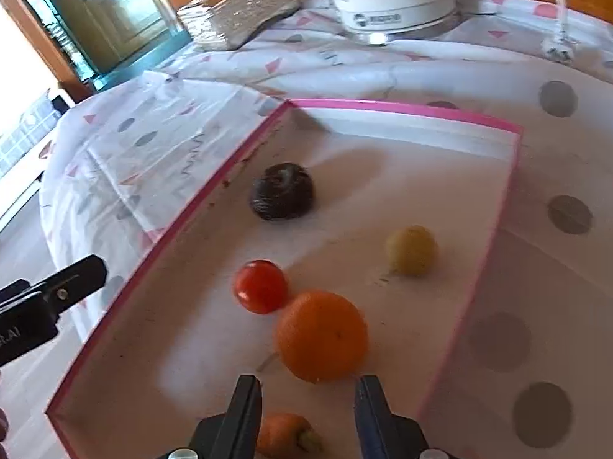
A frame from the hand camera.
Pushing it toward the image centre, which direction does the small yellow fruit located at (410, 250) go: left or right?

Left

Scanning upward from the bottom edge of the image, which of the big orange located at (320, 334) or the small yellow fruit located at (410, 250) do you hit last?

The small yellow fruit

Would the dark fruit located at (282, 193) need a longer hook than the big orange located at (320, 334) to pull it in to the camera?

Yes

